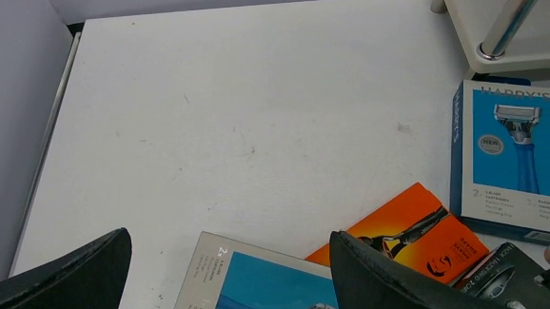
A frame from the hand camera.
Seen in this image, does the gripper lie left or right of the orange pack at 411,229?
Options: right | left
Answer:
left
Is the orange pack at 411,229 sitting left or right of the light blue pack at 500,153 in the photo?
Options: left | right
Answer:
left
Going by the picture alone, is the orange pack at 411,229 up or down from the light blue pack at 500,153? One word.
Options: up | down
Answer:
down
